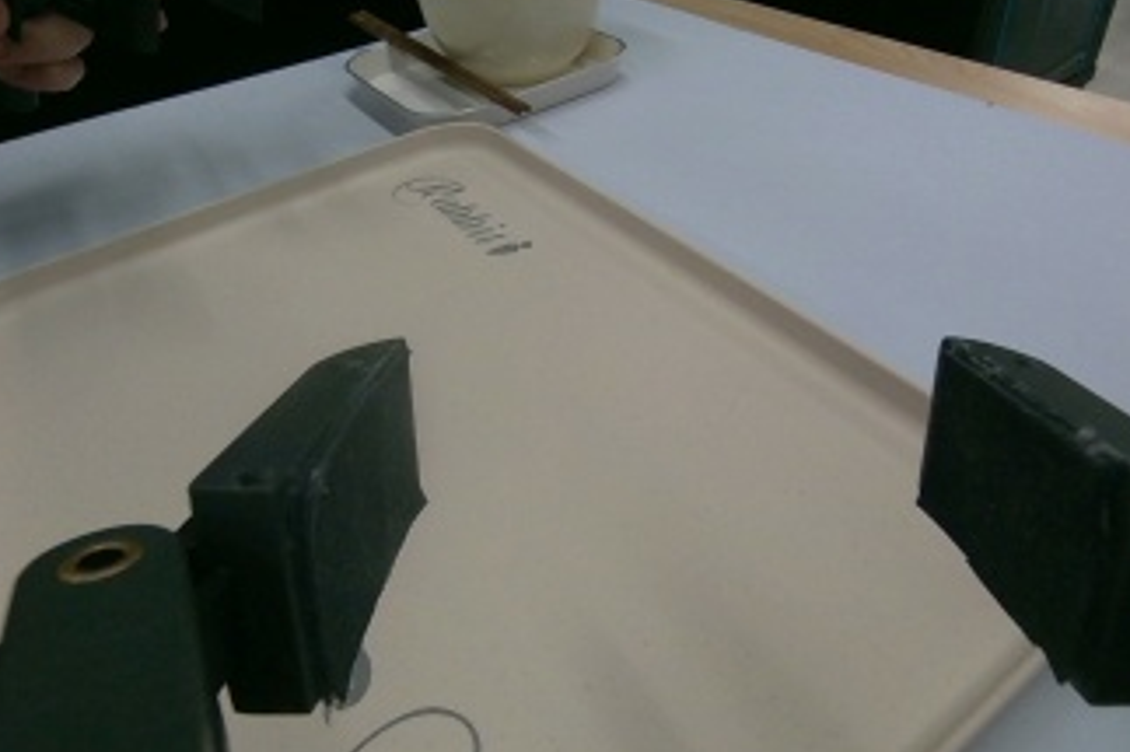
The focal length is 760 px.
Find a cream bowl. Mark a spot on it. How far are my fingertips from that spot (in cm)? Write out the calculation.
Where the fingertips would meet: pixel (688, 407), depth ≈ 11.2 cm
Cream bowl: pixel (512, 29), depth ≈ 44.0 cm
Forward = object depth − fingertip depth = 44.0 − 11.2 = 32.8 cm
Right of the fingertips ≈ -7.6 cm
Down from the fingertips ≈ -20.0 cm
Straight-line distance = √(forward² + right² + down²) = √(32.8² + (-7.6)² + (-20.0)²) = 39.2 cm
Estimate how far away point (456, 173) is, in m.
0.399
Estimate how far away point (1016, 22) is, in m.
1.425
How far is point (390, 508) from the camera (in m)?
0.090
